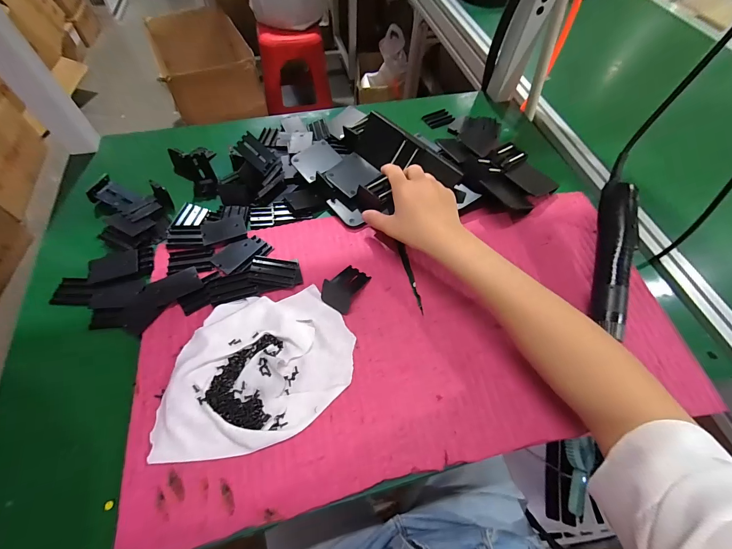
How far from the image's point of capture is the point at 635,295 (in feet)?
1.330

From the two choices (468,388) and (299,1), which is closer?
(468,388)

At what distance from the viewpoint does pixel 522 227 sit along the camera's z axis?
0.455m

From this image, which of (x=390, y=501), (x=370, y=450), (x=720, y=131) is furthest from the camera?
(x=720, y=131)

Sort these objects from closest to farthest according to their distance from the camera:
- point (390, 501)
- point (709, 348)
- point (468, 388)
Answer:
point (468, 388) → point (709, 348) → point (390, 501)

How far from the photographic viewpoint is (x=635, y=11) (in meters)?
1.082

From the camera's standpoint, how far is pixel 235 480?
291 millimetres

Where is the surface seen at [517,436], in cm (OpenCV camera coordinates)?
(15.1, 16.2, 31.8)

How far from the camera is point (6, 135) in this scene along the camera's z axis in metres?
1.286

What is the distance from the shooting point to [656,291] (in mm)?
427

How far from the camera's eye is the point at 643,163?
1175mm

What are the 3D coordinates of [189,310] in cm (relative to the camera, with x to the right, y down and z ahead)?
(-20.6, 4.2, 36.8)

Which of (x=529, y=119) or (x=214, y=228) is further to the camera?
(x=529, y=119)

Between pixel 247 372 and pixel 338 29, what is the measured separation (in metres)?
2.423

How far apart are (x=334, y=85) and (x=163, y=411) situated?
7.009 feet

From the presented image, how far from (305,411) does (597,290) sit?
361 millimetres

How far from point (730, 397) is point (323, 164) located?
2.010ft

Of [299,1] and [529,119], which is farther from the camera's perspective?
[299,1]

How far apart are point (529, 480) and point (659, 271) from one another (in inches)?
27.61

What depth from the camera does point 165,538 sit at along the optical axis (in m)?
0.266

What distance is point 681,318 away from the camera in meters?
0.409

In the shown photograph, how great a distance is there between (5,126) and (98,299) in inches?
63.13

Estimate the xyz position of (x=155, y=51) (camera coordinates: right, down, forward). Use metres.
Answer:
(-0.950, -1.001, 1.426)
